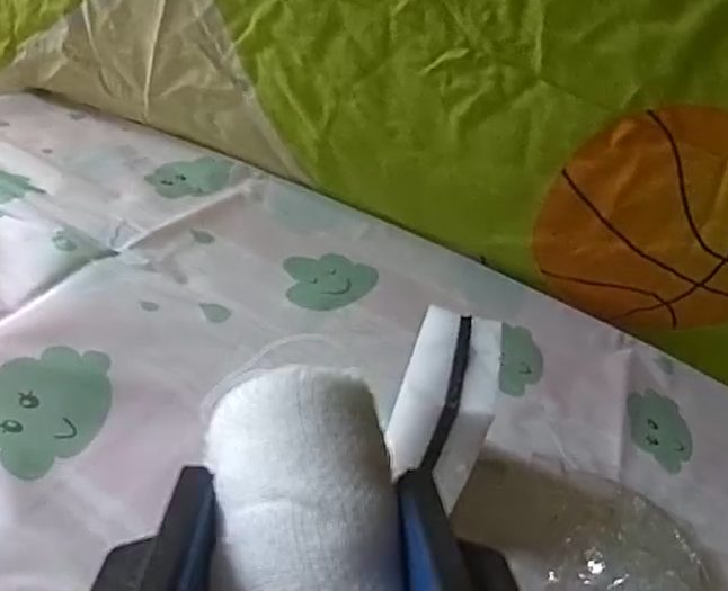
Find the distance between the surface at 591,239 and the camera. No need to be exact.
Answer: 36 centimeters
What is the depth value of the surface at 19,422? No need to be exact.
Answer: 20 centimeters
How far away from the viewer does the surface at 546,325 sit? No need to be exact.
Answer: 38 centimeters
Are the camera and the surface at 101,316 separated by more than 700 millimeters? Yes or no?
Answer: no
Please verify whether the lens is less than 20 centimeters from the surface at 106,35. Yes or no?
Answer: no
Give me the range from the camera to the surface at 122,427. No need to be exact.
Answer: 22 centimeters
